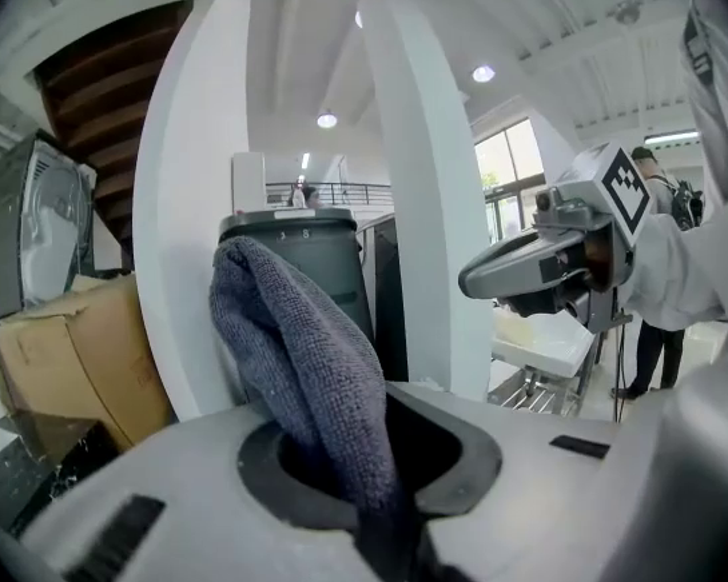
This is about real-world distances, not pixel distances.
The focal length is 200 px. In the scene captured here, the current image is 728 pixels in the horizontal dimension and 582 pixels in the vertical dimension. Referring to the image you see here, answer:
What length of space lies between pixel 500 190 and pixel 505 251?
6311 millimetres

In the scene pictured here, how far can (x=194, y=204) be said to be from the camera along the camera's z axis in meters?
0.644

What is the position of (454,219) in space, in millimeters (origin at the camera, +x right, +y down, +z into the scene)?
(247, -193, 502)

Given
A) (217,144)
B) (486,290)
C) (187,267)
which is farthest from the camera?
(217,144)

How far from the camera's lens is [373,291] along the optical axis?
1126 mm

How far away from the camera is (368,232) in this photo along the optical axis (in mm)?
1115

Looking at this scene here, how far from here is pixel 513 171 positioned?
160.43 inches

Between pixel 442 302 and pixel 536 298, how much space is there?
15.32 inches

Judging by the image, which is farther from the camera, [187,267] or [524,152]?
[524,152]

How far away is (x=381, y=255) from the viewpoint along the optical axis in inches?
40.25

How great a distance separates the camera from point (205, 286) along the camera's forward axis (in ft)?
2.345

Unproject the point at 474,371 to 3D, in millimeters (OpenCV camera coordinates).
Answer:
(361, 266, 588)

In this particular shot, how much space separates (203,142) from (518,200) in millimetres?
6173

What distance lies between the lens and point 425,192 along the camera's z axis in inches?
20.81

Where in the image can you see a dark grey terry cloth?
[303, 343]

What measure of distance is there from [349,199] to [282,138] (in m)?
2.243

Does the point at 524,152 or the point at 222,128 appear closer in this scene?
the point at 222,128

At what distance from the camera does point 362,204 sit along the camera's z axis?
16.129ft
